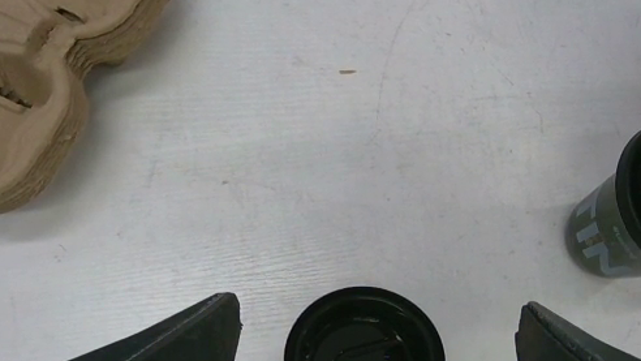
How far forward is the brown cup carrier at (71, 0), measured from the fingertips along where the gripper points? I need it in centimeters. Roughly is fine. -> 24
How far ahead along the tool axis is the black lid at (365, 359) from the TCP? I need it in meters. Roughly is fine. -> 0.06
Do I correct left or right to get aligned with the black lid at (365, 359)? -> left
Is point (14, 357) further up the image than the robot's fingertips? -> no
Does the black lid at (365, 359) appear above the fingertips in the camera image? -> no
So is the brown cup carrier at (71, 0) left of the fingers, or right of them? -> left
